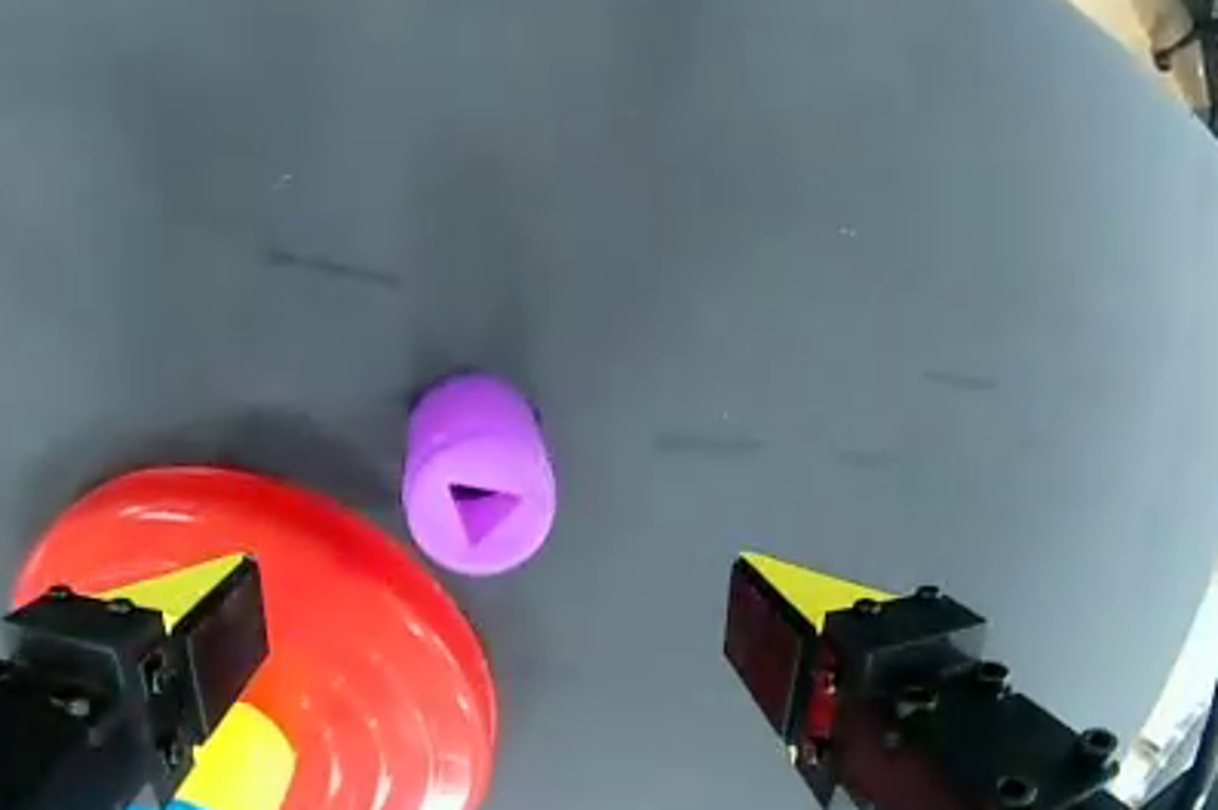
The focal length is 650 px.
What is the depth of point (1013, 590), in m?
0.209
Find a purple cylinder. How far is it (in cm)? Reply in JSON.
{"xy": [483, 474], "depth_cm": 12.4}
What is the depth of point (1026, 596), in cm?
21.0
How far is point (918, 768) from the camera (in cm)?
5.1
